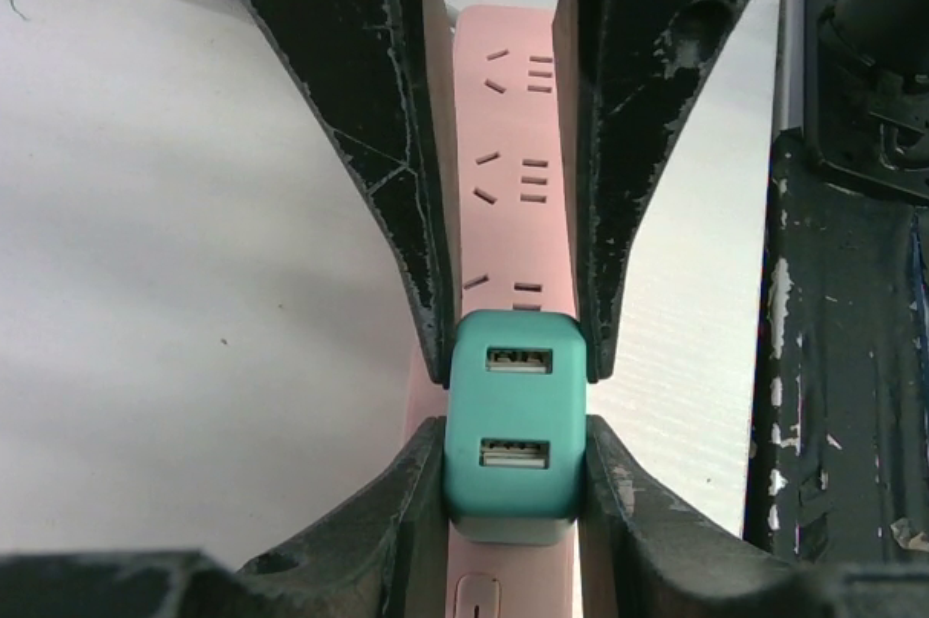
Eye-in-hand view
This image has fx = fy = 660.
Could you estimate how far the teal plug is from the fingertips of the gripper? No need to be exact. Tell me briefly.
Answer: Approximately 3 cm.
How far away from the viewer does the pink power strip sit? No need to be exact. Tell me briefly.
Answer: 15 cm.
